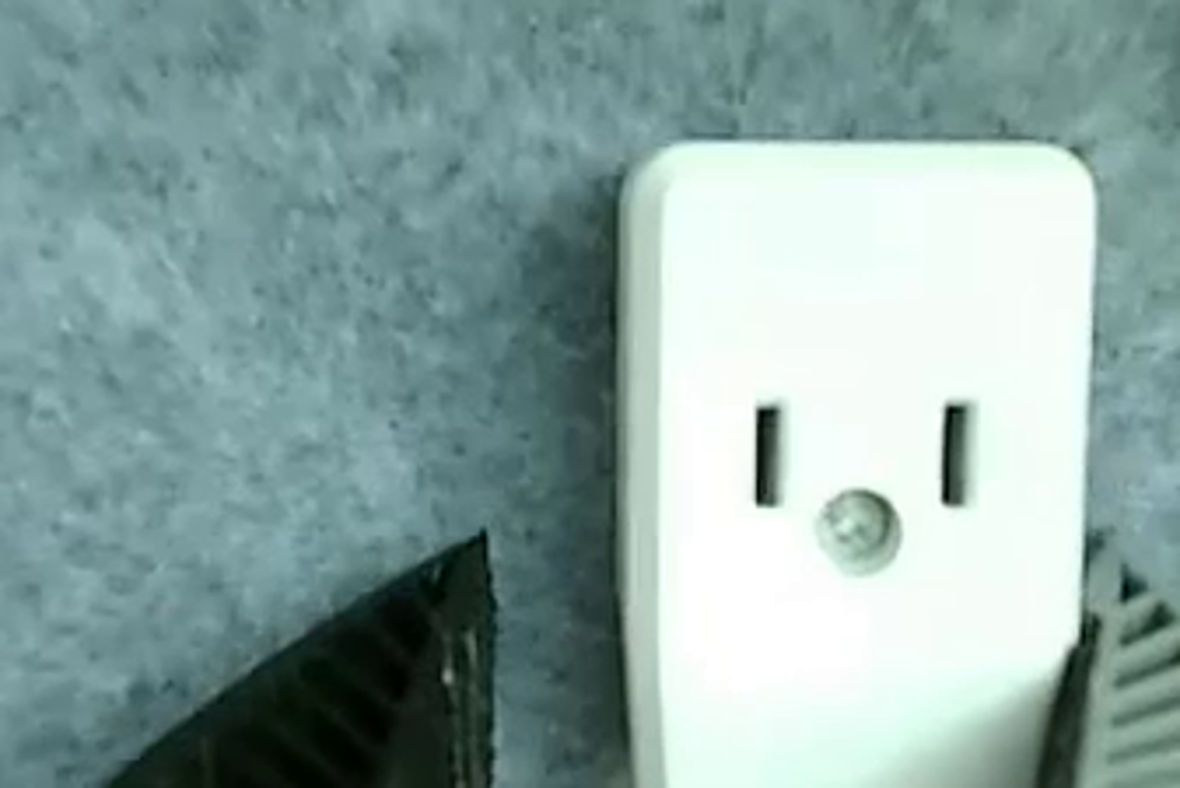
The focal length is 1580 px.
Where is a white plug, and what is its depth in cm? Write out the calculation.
Pixel: (856, 323)
Opposite edges: (621, 560), (1080, 560)
Apparent size = 1080 - 621 = 459 px
Real size ≈ 3.2 cm
Distance = focal length · real size / apparent size = 1580 · 3.2 / 459 = 11.0 cm
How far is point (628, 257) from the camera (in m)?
0.112
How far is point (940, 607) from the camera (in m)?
0.111
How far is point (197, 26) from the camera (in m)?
0.121
